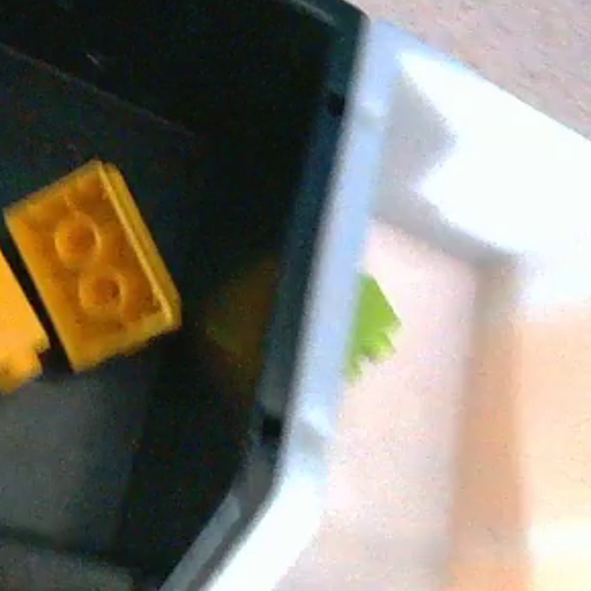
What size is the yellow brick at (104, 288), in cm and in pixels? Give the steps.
Real size ≈ 5.2 cm
Opposite edges: (55, 184), (134, 349)
Apparent size = sqrt((134 - 55)^2 + (349 - 184)^2) = 183 px
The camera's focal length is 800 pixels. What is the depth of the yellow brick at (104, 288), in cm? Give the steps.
Depth = focal length * real size / apparent size = 800 * 5.2 / 183 = 22.7 cm
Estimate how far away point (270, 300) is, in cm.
19.2
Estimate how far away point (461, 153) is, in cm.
26.2
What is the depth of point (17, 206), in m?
0.244
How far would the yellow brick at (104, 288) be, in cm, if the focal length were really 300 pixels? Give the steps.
Depth = focal length * real size / apparent size = 300 * 5.2 / 183 = 8.5 cm
